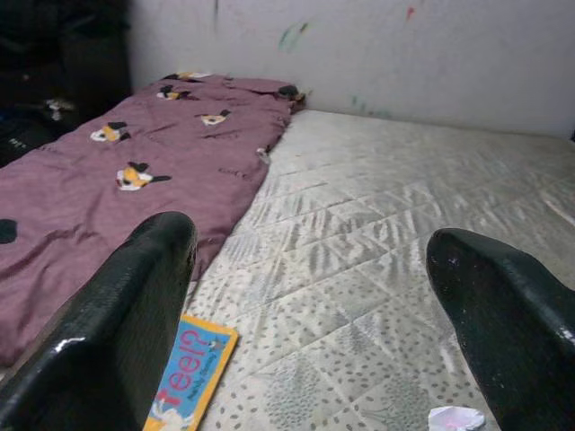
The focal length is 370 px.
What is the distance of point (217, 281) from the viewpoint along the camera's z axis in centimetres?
63.0

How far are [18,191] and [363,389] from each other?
0.808 m

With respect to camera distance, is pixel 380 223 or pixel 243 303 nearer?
pixel 243 303

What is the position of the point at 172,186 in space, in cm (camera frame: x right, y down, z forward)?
(-27.1, -6.9, 86.0)

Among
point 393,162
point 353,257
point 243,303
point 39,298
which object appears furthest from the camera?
point 393,162

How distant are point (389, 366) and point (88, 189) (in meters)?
0.718

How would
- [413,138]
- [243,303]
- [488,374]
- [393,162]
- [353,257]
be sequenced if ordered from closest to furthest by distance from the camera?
[488,374] → [243,303] → [353,257] → [393,162] → [413,138]

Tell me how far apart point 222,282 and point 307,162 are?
1.775 ft

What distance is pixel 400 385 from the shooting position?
48.0 centimetres

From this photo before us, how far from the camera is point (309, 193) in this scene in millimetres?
913

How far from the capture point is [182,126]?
46.31 inches

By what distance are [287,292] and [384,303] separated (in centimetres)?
16.0

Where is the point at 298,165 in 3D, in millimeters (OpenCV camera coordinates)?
(28, -142, 1045)

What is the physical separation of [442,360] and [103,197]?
0.719 m

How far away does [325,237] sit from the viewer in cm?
75.8

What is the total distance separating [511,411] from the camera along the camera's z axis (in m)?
0.069

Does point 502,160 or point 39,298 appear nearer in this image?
point 39,298

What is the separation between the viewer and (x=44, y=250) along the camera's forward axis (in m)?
0.562

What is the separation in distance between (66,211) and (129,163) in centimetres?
23.8

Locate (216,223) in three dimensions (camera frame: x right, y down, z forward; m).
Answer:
(-0.144, 0.015, 0.727)

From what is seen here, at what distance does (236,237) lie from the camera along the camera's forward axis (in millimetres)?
740

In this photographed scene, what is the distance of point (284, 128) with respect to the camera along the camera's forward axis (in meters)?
1.271
